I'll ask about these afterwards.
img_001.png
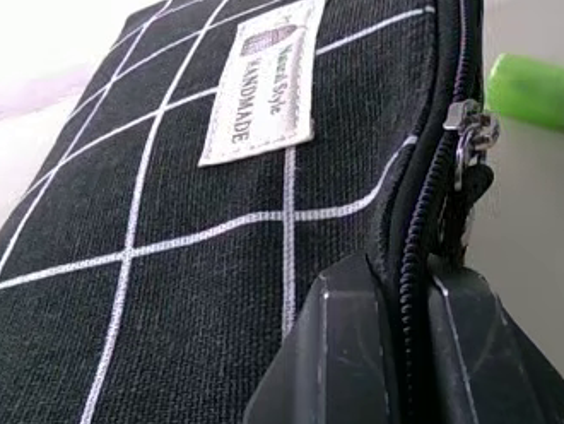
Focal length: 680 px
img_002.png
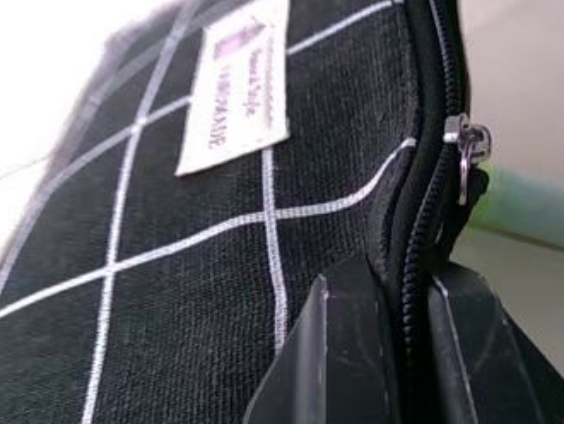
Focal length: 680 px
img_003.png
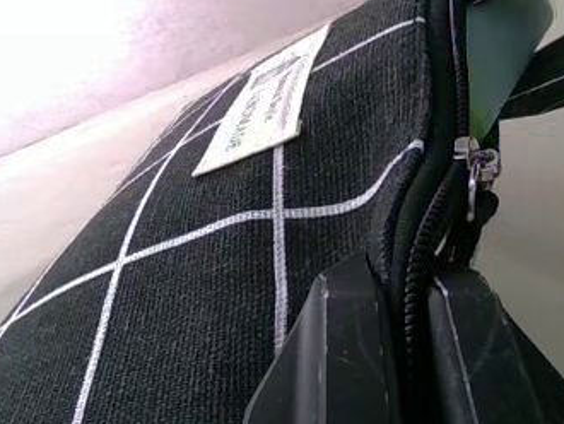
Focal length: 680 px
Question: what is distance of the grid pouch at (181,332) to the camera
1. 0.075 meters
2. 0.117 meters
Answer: 2

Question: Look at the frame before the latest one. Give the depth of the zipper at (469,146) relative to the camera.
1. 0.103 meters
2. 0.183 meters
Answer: 1

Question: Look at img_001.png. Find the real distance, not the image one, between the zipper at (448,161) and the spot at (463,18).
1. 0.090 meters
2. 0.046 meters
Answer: 2

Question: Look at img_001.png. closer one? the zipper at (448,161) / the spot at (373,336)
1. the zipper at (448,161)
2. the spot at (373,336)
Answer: 2

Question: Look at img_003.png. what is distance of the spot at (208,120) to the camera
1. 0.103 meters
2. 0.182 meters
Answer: 2

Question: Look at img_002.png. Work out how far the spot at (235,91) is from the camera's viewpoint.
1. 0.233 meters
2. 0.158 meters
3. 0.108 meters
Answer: 2

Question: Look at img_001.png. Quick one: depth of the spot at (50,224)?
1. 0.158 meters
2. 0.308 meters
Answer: 1

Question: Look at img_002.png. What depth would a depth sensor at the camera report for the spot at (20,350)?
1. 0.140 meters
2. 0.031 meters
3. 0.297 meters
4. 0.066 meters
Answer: 1

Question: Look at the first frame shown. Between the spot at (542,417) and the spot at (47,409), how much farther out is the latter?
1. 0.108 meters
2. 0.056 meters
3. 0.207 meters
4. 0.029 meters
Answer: 2

